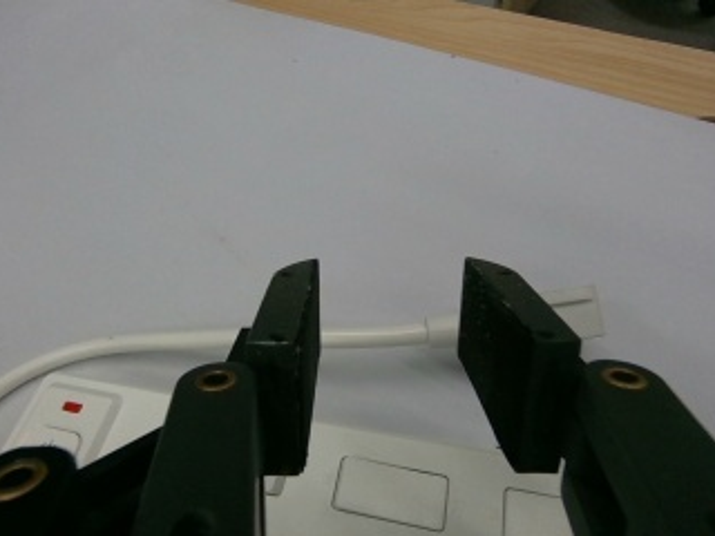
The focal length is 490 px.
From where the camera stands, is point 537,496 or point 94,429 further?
point 94,429

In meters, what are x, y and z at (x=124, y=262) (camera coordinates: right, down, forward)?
(-0.106, -0.003, 0.219)

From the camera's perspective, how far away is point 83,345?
0.609 ft

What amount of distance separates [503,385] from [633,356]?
11.3 centimetres

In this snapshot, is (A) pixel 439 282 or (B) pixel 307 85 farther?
(B) pixel 307 85

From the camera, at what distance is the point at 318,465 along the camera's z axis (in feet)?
0.442

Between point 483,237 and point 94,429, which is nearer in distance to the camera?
point 94,429

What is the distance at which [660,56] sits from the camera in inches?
11.81

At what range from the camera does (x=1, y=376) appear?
190 mm

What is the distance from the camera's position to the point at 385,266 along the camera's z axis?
0.202 m

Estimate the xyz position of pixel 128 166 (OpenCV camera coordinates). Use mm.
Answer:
(-123, -55, 258)

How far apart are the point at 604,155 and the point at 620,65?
0.111m

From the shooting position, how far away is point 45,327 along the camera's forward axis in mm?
202

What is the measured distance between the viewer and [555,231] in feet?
0.671

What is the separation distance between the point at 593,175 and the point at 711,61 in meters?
0.152

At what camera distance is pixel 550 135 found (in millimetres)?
238

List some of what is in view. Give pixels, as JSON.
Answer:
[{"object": "cord", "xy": [155, 340]}]

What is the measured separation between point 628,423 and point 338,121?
0.745 feet
